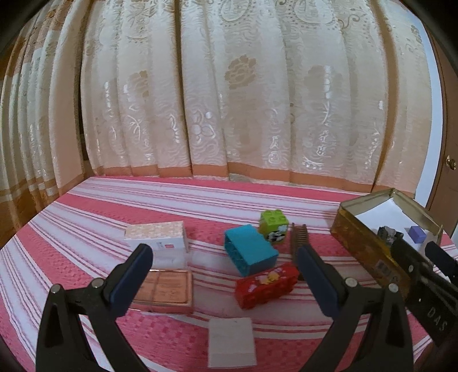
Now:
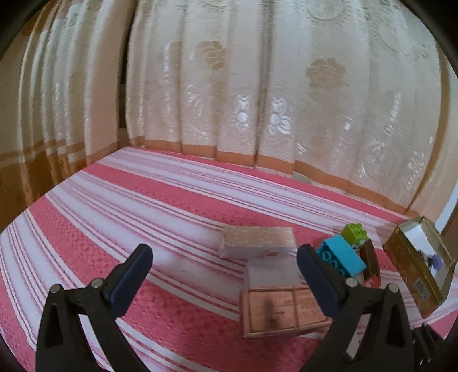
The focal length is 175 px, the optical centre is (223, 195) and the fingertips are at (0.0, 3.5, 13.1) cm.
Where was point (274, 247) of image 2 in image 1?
[163, 239]
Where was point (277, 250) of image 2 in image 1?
[170, 242]
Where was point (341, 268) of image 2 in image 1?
[241, 258]
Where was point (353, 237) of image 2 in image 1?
[266, 224]
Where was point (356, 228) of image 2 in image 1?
[272, 215]
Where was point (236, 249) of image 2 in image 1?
[133, 242]
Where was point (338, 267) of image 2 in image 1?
[239, 257]
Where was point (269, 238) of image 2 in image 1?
[158, 231]
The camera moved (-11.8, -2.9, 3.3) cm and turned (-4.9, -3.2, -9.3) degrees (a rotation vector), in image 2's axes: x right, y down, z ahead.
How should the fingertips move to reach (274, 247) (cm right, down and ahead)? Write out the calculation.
In image 1: (163, 239)
Lens distortion: too large to triangulate
Estimated depth: about 16.7 cm
Right of the camera: about 5.2 cm
Down from the camera: about 5.3 cm
Offset = (right, down, depth) - fingertips = (5.2, 5.3, 16.7) - (0.0, 3.5, 13.1) = (5.2, 1.8, 3.6) cm
Between the fingers? no
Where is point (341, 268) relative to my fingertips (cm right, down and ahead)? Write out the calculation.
In image 1: (241, 258)
Lens distortion: too large to triangulate
Estimated depth: about 15.6 cm
Right of the camera: about 13.6 cm
Down from the camera: about 8.4 cm
Offset = (right, down, depth) - fingertips = (13.6, 8.4, 15.6) - (0.0, 3.5, 13.1) = (13.6, 4.9, 2.5) cm
Between the fingers? no
